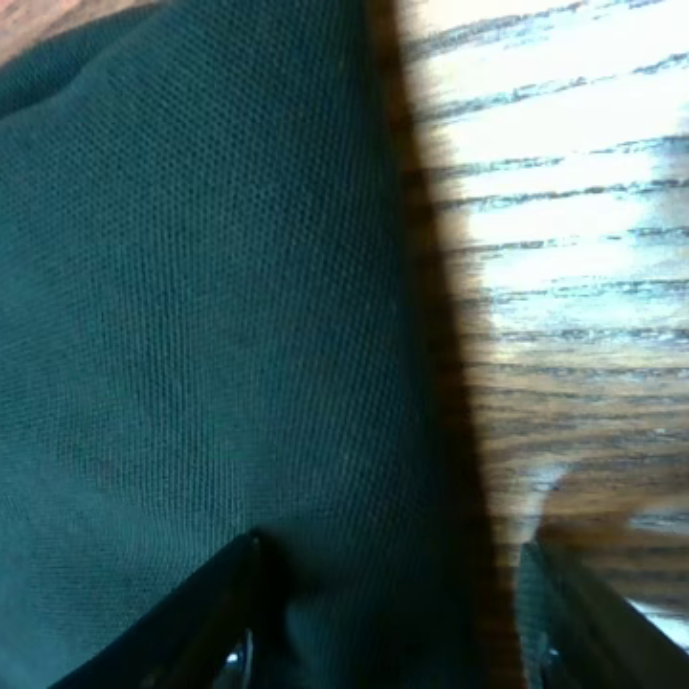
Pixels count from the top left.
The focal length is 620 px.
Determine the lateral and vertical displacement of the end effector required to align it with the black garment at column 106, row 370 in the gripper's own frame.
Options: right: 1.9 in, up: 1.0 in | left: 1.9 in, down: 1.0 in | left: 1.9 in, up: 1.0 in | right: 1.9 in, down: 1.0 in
left: 1.9 in, up: 1.0 in
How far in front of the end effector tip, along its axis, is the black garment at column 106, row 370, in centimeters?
1.9 cm
